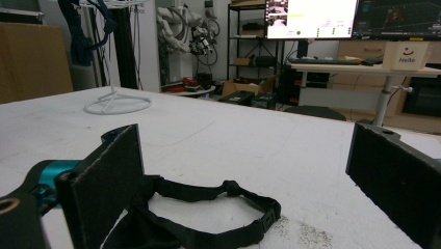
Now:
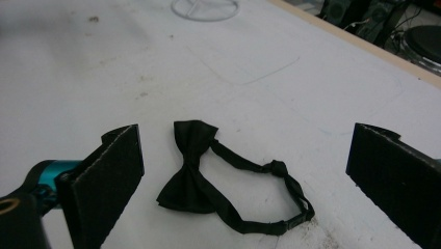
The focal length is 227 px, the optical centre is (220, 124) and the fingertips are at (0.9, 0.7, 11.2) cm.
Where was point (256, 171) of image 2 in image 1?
[211, 199]
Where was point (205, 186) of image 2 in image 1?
[161, 221]
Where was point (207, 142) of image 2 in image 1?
[151, 184]
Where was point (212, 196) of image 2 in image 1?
[173, 229]
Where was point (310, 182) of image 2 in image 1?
[264, 192]
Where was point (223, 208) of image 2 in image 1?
[188, 237]
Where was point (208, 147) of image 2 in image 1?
[154, 193]
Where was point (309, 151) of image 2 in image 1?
[252, 172]
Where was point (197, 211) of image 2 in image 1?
[159, 247]
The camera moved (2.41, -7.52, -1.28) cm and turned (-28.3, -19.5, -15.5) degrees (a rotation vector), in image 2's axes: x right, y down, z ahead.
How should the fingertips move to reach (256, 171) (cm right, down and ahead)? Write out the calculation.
Match in image 1: (211, 199)
Lens distortion: small
With the camera's turn undone = (211, 199) rotated by (28.3, 19.5, 15.5) degrees = (285, 91)
Disparity in y = 91 - 171 = -80 px
Pixels from centre = 91 - 124 = -33 px
Depth = (focal length · move down - pixels from centre · move ahead) / disparity = (227 · (-7.52) - (-33) · (-1.28)) / (-80) = (-1707.04 - 42.24) / (-80) = -1749.28 / (-80) = 21.9 cm
Right of the camera = (x - centre x) · depth / focal length = (256 - 220) · 21.9 / 227 = 3.5 cm
Down from the camera = (y - centre y) · depth / focal length = (171 - 124) · 21.9 / 227 = 4.5 cm
Offset = (right, down, depth) - fingertips = (3.5, 4.5, 21.9) - (0.9, 0.7, 11.2) = (2.6, 3.8, 10.7) cm
Would closing now pinch that exact spot? no
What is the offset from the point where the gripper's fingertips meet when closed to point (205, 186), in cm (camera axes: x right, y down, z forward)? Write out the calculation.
Match in image 1: (161, 221)
Lens distortion: small
With the camera's turn undone = (161, 221) rotated by (28.3, 19.5, 15.5) degrees = (235, 95)
Disparity in y = 95 - 186 = -91 px
Pixels from centre = 95 - 124 = -29 px
Depth = (focal length · move down - pixels from centre · move ahead) / disparity = (227 · (-7.52) - (-29) · (-1.28)) / (-91) = (-1707.04 - 37.12) / (-91) = -1744.16 / (-91) = 19.2 cm
Right of the camera = (x - centre x) · depth / focal length = (205 - 220) · 19.2 / 227 = -1.3 cm
Down from the camera = (y - centre y) · depth / focal length = (186 - 124) · 19.2 / 227 = 5.2 cm
Offset = (right, down, depth) - fingertips = (-1.3, 5.2, 19.2) - (0.9, 0.7, 11.2) = (-2.2, 4.5, 8.0) cm
Would closing now pinch that exact spot? no
